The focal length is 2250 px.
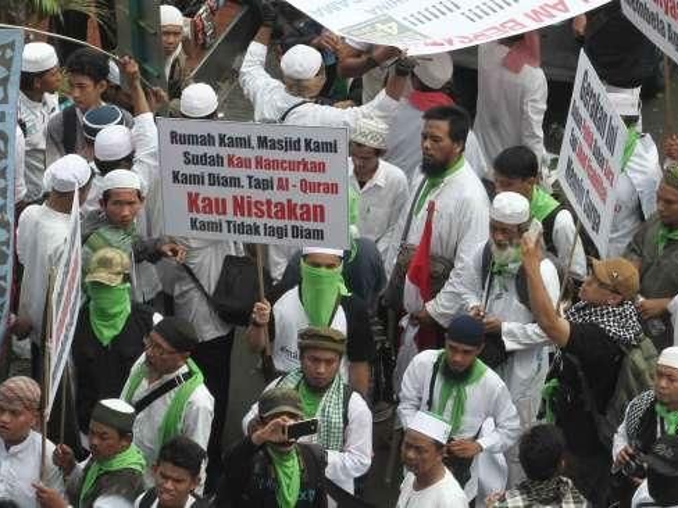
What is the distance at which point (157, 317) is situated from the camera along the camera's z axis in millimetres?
10727

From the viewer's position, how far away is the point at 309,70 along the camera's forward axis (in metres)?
12.5

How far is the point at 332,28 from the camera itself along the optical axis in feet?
35.9

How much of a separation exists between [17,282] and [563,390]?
280 cm

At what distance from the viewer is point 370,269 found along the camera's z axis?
11286 mm

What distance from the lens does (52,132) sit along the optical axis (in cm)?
1238

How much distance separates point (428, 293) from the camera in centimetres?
1130

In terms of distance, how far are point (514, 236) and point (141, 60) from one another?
3.40 meters

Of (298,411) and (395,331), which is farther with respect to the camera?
(395,331)

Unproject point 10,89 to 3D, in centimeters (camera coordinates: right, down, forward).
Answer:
(-159, -80, 1082)

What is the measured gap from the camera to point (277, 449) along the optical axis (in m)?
9.26

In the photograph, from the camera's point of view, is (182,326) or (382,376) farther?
(382,376)

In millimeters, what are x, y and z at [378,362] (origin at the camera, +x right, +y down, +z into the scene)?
(207, 571, 11772)

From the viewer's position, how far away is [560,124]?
16.0 metres

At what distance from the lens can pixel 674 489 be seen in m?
9.11

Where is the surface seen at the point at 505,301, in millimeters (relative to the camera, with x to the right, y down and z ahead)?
(797, 230, 10807)

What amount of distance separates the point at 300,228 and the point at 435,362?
0.88 meters

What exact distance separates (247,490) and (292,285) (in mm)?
1903

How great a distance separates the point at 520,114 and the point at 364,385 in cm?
297

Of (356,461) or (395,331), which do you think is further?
(395,331)

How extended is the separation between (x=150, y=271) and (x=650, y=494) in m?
3.28
